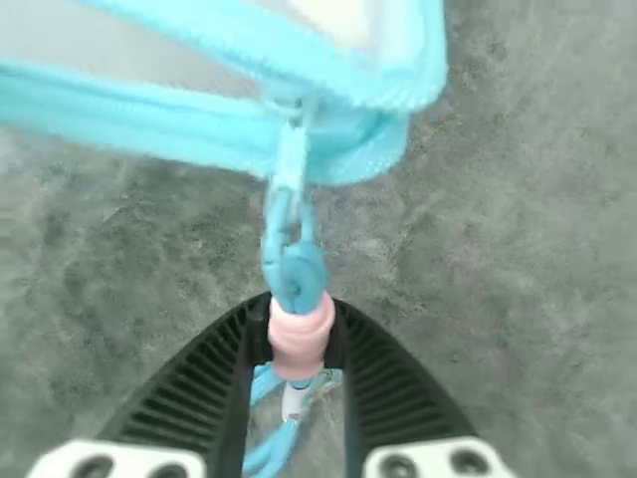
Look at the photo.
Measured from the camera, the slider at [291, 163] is 9.3 cm away.
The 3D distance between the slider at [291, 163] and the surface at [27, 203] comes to 15.2 cm.
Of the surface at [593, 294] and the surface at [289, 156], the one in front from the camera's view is the surface at [289, 156].
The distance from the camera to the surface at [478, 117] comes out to 19.3 cm.
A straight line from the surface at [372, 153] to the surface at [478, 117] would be 10.3 cm long.
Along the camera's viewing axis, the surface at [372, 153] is 11.1 cm out.
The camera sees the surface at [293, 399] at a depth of 16.7 cm.
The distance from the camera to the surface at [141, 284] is 18.4 cm.
